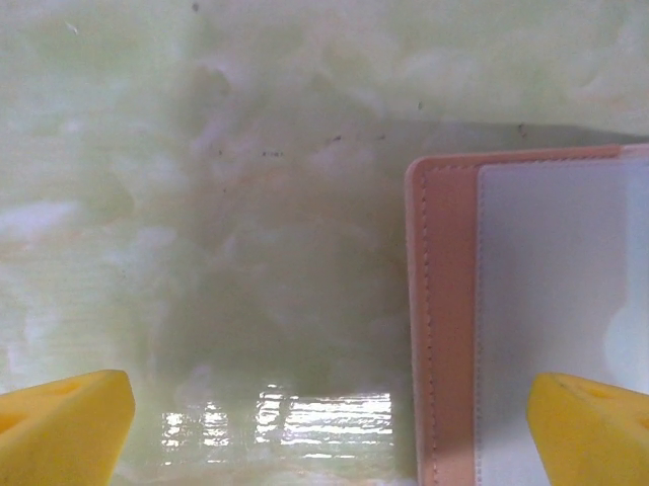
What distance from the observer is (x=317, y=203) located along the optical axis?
0.345ft

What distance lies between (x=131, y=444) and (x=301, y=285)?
0.211 feet

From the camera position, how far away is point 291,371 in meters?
0.11

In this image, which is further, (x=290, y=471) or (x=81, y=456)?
(x=290, y=471)

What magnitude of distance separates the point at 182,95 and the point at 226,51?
1.6 centimetres

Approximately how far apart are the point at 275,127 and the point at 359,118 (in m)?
0.02

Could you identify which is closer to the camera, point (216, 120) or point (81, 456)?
point (81, 456)

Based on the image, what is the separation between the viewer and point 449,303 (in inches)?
4.15

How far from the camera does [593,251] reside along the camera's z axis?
4.12 inches

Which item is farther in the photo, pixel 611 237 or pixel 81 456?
pixel 611 237

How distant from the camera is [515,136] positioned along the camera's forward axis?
0.353 feet

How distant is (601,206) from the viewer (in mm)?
104

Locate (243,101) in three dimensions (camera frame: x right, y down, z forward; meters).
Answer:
(-0.021, -0.036, 0.101)

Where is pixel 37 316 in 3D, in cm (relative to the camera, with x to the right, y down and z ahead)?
(-7.5, 1.9, 10.2)

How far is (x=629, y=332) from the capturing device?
0.11m

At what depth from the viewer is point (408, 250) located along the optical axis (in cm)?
10.8

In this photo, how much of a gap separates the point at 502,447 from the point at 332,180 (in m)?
0.09

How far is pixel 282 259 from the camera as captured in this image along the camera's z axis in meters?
0.11

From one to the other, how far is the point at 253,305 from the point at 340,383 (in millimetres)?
33

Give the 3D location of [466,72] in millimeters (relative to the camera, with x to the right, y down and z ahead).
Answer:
(38, -45, 105)

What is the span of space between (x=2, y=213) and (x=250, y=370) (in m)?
0.07
